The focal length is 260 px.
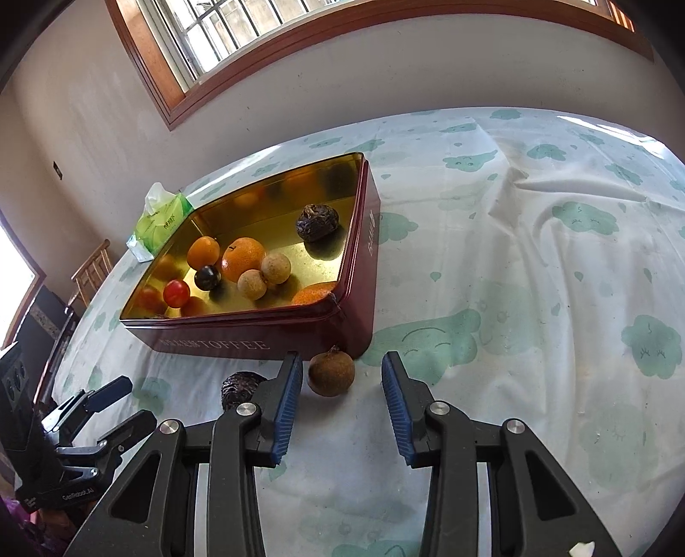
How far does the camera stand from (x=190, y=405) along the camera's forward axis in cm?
15.9

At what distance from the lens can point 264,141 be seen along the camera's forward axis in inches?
26.36

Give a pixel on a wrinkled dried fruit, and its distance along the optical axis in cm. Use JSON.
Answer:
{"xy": [319, 223], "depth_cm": 21.2}

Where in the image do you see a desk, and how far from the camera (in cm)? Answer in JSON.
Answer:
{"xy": [535, 274], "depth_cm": 12.9}

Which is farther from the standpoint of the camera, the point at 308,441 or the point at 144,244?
the point at 144,244

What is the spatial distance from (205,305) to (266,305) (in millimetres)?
79

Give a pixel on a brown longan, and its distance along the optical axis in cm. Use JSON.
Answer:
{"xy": [332, 372], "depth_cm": 11.5}

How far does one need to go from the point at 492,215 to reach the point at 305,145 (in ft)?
1.40

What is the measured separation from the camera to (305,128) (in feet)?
2.00

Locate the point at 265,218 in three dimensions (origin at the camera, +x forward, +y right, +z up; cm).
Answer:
(29.3, -8.9, 8.6)

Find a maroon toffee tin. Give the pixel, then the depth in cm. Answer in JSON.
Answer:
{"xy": [300, 332], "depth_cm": 12.8}

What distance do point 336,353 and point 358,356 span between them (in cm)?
2.1

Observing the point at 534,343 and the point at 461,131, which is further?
the point at 461,131

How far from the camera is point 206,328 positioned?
14.3 cm

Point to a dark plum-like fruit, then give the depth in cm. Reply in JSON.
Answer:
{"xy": [208, 277], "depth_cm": 22.9}

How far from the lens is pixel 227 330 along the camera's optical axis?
5.53 inches

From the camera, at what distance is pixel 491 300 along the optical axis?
0.13 metres

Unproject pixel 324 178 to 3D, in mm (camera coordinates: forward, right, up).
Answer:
(243, -17, 112)

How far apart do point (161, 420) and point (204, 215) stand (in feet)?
0.80

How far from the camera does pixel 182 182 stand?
2.921 ft

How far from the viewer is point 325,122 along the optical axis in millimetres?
580

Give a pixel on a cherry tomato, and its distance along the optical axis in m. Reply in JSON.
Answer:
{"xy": [177, 292], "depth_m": 0.228}

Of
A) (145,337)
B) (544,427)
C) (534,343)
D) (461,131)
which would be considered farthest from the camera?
(461,131)
